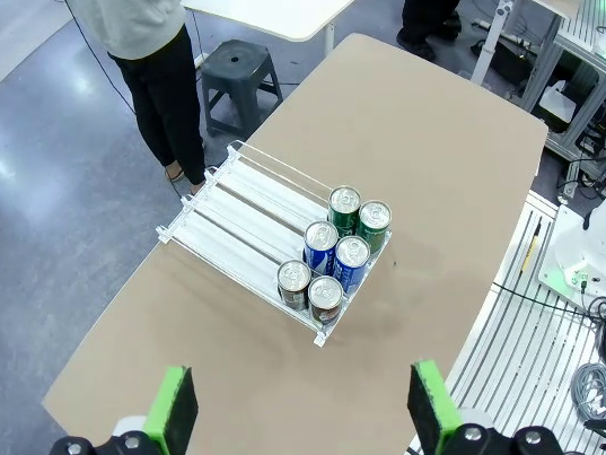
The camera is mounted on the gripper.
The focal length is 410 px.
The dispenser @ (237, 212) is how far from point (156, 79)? 0.686 metres
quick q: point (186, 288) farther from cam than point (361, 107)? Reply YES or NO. NO
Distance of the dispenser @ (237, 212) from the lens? 0.792 metres
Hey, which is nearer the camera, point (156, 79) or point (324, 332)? point (324, 332)
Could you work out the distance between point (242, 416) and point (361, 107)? 0.704 metres
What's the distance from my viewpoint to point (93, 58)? 2.424 metres
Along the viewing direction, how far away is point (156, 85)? 1.214 metres
